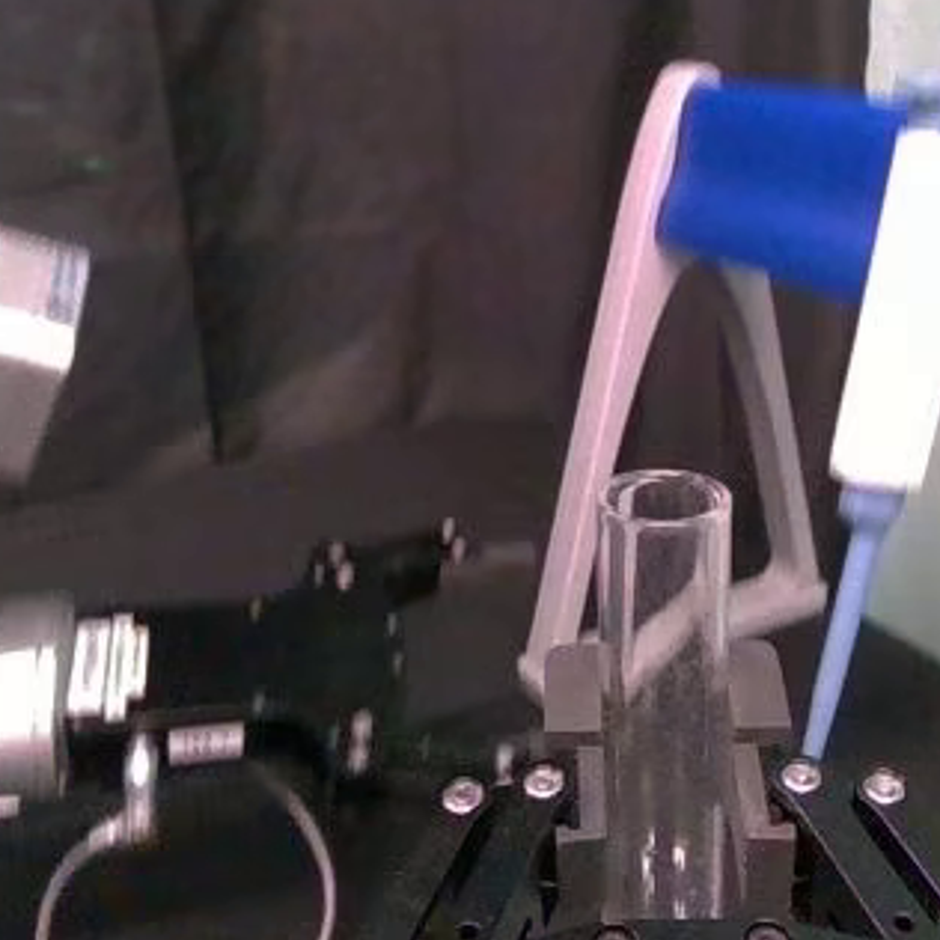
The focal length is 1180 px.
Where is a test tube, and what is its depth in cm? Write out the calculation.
Pixel: (682, 638)
Edges: (605, 696), (727, 695)
Size in pixels = √((727 - 605)² + (696 - 695)²) = 122 px
Physical size ≈ 1.4 cm
Distance from the camera = focal length · physical size / size in pixels = 1180 · 1.4 / 122 = 13.5 cm
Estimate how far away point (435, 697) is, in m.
0.54
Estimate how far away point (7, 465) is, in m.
0.27
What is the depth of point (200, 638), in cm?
35.9
